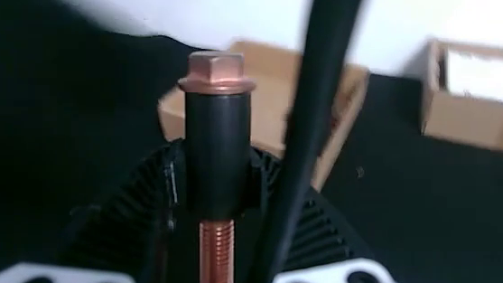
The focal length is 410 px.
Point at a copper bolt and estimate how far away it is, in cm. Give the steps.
Location: (217, 234)
Edge pixels: (200, 264), (233, 264)
Size in pixels = 233 - 200 = 33 px
True size ≈ 1.0 cm
Depth = focal length * true size / size in pixels = 410 * 1.0 / 33 = 12.4 cm
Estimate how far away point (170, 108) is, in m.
0.368
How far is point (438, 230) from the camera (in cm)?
29.5
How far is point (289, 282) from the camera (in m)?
0.077
